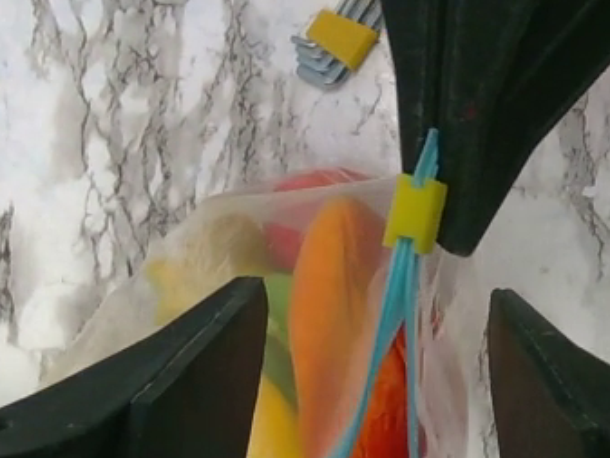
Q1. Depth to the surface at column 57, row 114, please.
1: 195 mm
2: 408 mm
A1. 2: 408 mm

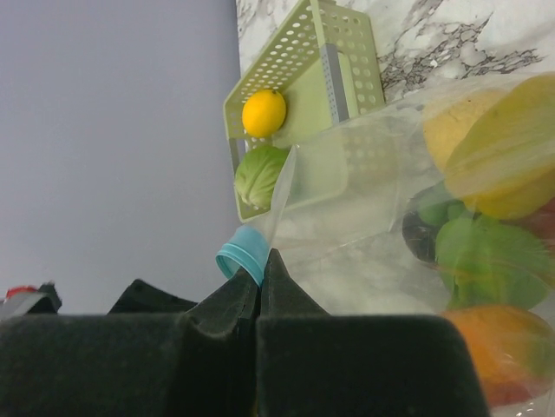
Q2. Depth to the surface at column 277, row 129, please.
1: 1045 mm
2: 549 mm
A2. 2: 549 mm

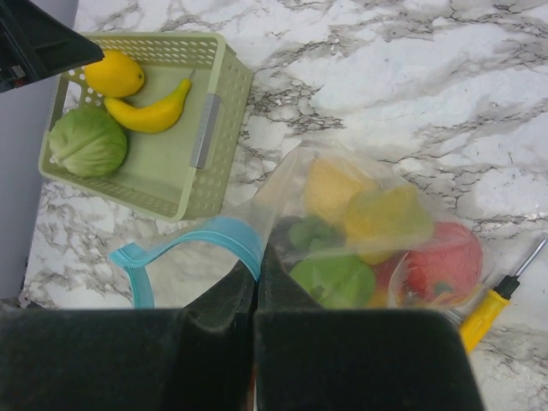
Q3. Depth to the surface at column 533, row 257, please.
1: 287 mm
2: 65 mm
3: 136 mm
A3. 1: 287 mm

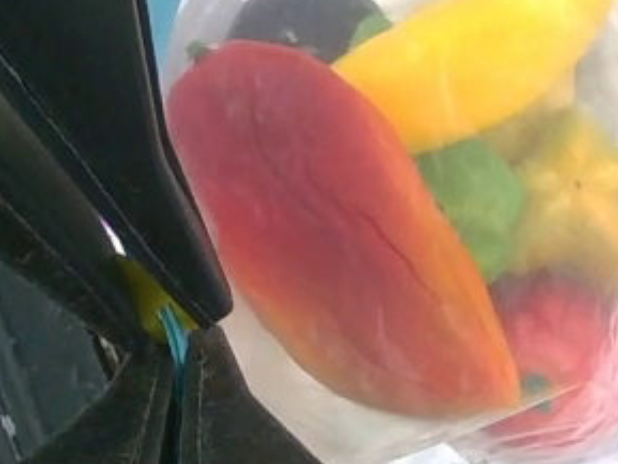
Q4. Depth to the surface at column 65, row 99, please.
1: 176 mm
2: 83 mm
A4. 2: 83 mm

